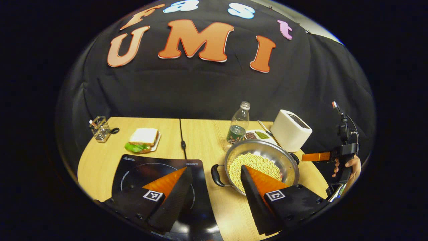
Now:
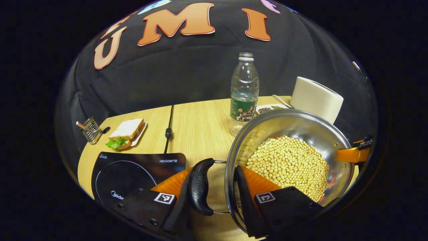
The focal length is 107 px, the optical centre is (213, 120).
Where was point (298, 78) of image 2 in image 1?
[280, 111]
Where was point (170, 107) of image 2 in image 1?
[178, 121]
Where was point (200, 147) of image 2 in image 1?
[205, 157]
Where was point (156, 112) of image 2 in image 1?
[166, 123]
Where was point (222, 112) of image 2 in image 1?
[219, 133]
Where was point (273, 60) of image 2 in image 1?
[265, 92]
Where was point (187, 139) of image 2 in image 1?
[195, 150]
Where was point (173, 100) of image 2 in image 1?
[178, 113]
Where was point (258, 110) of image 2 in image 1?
[244, 132]
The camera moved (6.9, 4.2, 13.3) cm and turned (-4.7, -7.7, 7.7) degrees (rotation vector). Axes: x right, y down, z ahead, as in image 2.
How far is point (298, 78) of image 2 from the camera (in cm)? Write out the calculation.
Same point in image 1: (280, 111)
Lens distortion: too large to triangulate
Depth ≈ 28.9 cm
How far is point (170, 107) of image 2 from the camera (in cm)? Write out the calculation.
Same point in image 1: (178, 121)
Lens distortion: small
Corrected for the turn = (178, 121) rotated by (4.7, 7.7, -7.7) degrees = (193, 116)
Parallax in x = 193 − 170 = 23 px
Pixels from centre = 193 − 213 = -20 px
Depth = (focal length × move right − pixels from centre × move ahead) / parallax = (107 × 6.9 − (-20) × 13.3) / 23 = (738.3 − (-266)) / 23 = 1004.3 / 23 = 43.7 cm
